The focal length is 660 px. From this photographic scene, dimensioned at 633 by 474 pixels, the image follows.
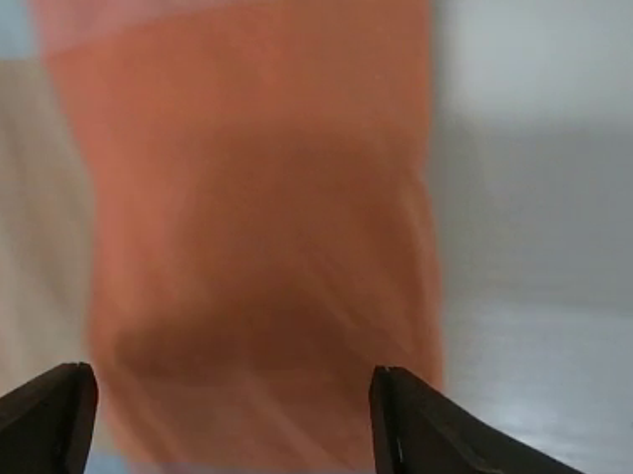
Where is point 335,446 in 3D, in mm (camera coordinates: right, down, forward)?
(5, 57, 176)

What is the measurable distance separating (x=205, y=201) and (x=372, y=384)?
0.06m

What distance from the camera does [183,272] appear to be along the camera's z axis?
169 mm

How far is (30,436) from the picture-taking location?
0.362 feet

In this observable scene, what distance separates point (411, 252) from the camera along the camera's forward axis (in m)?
0.16

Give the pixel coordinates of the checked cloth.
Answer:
(241,235)

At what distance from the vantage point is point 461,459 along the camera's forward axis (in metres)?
0.09

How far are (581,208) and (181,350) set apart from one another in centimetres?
10.7

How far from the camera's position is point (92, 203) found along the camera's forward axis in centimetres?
17.3

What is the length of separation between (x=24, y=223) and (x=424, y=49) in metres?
0.12

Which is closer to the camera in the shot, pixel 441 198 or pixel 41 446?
pixel 41 446

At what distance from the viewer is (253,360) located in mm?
172

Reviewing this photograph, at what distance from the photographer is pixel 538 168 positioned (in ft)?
0.53

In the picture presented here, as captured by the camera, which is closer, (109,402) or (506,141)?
(506,141)

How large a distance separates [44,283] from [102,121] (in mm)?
49

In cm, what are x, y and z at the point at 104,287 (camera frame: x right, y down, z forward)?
(-5.8, 1.4, 17.5)

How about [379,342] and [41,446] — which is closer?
[41,446]

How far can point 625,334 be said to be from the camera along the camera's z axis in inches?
6.69
